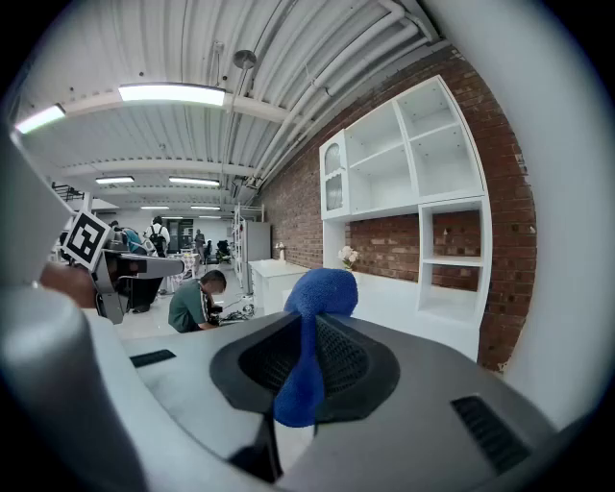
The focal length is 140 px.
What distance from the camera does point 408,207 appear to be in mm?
635

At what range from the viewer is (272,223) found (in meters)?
3.046

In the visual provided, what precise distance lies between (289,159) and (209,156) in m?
1.805

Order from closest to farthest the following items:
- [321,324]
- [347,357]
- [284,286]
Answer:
[347,357] → [321,324] → [284,286]

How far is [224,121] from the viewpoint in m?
1.677

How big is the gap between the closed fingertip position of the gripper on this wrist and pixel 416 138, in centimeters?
85.2

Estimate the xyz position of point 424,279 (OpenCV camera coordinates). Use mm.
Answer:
(539, 177, 571)

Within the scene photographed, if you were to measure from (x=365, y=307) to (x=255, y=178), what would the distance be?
3.276m

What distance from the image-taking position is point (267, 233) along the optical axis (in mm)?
2992

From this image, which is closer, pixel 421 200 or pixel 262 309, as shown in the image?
pixel 421 200

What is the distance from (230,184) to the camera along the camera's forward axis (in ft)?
12.788

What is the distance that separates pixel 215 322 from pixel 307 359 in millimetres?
2007

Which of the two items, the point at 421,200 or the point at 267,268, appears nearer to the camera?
the point at 421,200

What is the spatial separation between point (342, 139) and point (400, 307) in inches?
44.50

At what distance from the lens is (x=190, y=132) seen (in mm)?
1687

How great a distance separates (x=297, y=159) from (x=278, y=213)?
1071mm

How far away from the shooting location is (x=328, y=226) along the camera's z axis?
1171 millimetres

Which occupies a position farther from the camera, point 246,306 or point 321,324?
point 246,306

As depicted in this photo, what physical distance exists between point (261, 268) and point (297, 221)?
841mm

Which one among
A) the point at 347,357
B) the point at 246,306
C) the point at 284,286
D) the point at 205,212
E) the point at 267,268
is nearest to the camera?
the point at 347,357

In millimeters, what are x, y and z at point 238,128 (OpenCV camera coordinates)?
(-1127, -1819, 1879)

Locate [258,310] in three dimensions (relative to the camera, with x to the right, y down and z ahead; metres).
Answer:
(-0.768, 1.050, 2.028)

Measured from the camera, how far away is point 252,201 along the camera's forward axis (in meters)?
4.645

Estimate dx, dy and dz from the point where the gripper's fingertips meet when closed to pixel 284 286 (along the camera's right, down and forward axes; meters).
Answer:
(-0.261, 0.455, 1.478)

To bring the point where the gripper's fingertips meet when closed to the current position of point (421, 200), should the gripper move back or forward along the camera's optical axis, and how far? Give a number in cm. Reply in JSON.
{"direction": "forward", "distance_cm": 44.2}

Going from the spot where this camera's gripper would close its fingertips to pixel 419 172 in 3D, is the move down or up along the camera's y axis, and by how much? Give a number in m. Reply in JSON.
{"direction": "up", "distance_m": 0.388}

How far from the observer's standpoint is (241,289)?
9.815 ft
